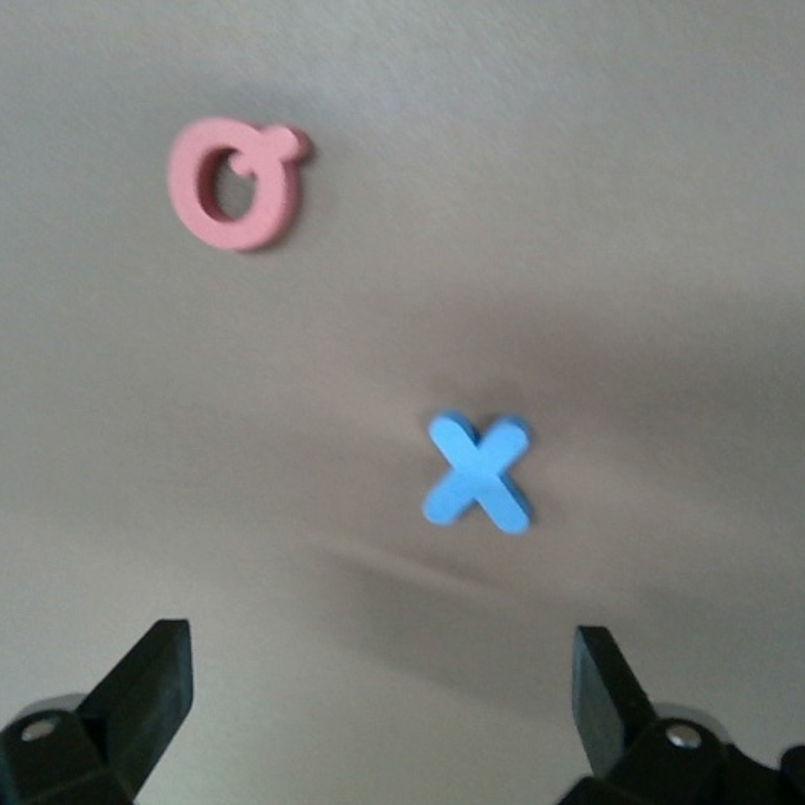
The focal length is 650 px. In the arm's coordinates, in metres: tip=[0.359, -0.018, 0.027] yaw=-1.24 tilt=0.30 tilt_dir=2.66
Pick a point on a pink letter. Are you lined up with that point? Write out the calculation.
Pink letter: pixel (269, 155)
Where the gripper would land: (416, 580)
Error right in the picture: about -0.031 m
Error up in the picture: about 0.121 m
Picture right, in the arm's axes = (cos(yaw), sin(yaw)) = (cos(-1.24), sin(-1.24)) = (0.325, -0.946)
Picture up, in the arm's axes = (-sin(yaw), cos(yaw)) = (0.946, 0.325)
Move = error right * picture right + error up * picture up = -0.031 * (0.325, -0.946) + 0.121 * (0.946, 0.325) = (0.104, 0.069) m
Goal = tip + move = (0.359, -0.018) + (0.104, 0.069) = (0.463, 0.051) m
Length of the move = sqrt(0.104^2 + 0.069^2) = 0.125 m
Lined up (within 0.02 m)? 0.125 >= 0.02, so no
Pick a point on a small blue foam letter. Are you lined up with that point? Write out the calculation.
Small blue foam letter: pixel (477, 478)
Where the gripper would land: (416, 580)
Error right in the picture: about 0.020 m
Error up in the picture: about 0.039 m
Picture right, in the arm's axes = (cos(yaw), sin(yaw)) = (cos(-1.24), sin(-1.24)) = (0.325, -0.946)
Picture up, in the arm's axes = (-sin(yaw), cos(yaw)) = (0.946, 0.325)
Move = error right * picture right + error up * picture up = 0.020 * (0.325, -0.946) + 0.039 * (0.946, 0.325) = (0.043, -0.006) m
Goal = tip + move = (0.359, -0.018) + (0.043, -0.006) = (0.402, -0.024) m
Length of the move = sqrt(0.043^2 + (-0.006)^2) = 0.043 m
Lined up (within 0.02 m)? 0.043 >= 0.02, so no
